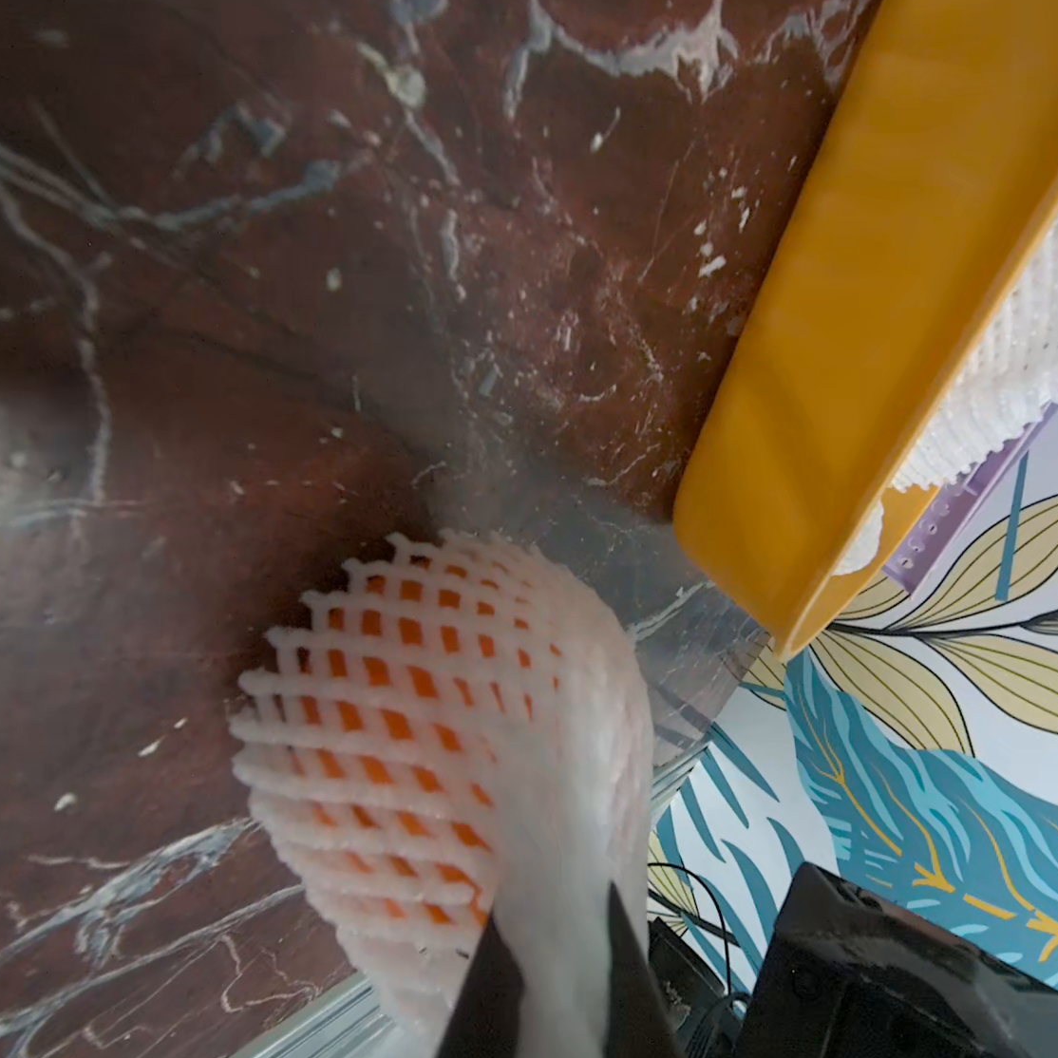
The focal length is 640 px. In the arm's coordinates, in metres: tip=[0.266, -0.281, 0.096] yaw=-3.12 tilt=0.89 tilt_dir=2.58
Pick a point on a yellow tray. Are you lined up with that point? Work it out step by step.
Yellow tray: at (995, 66)
Spot straight below the gripper: (406, 733)
Gap right in the picture: about 0.178 m
Gap up in the picture: about 0.053 m
Picture right, in the arm's axes = (cos(yaw), sin(yaw)) = (cos(-3.12), sin(-3.12)) = (-1.000, -0.022)
Picture up, in the arm's axes = (-sin(yaw), cos(yaw)) = (0.022, -1.000)
Move = gap right * picture right + gap up * picture up = 0.178 * (-1.000, -0.022) + 0.053 * (0.022, -1.000) = (-0.177, -0.057) m
Goal = tip + move = (0.266, -0.281) + (-0.177, -0.057) = (0.089, -0.338) m
Distance to move = sqrt((-0.177)^2 + (-0.057)^2) = 0.186 m
Lined up (within 0.02 m)? 0.186 >= 0.02, so no
